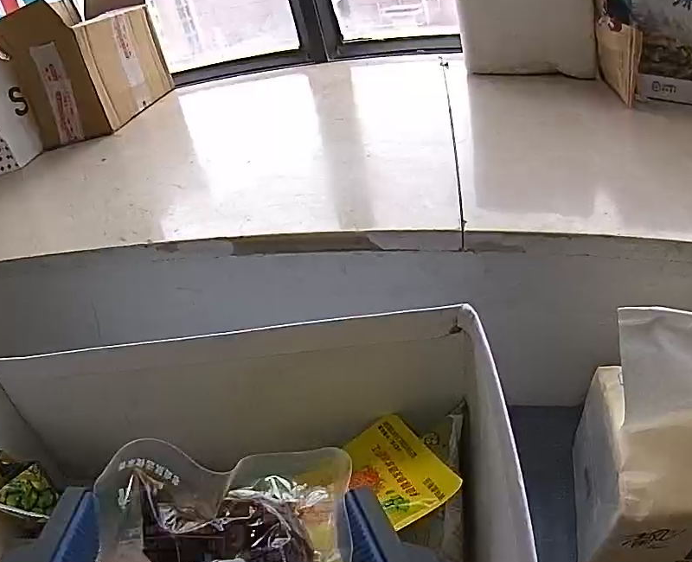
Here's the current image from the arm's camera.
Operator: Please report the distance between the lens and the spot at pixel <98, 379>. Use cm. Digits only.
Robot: 27.2
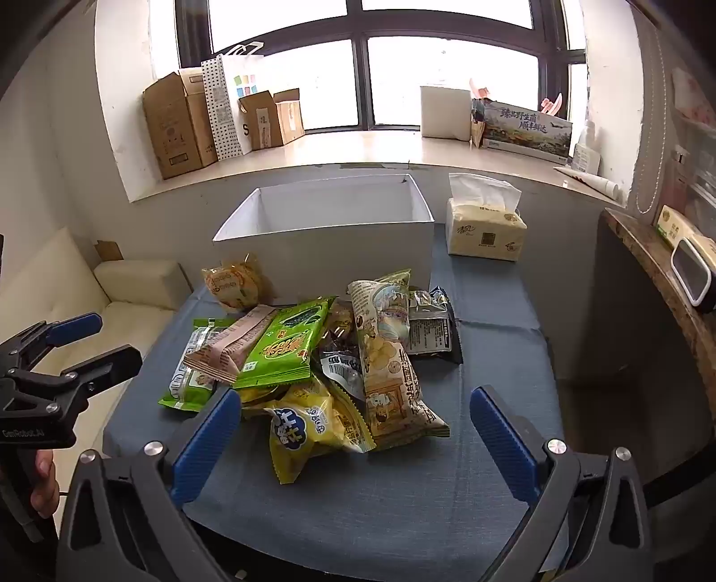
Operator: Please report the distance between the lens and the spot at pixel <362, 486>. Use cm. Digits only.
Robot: 21.3
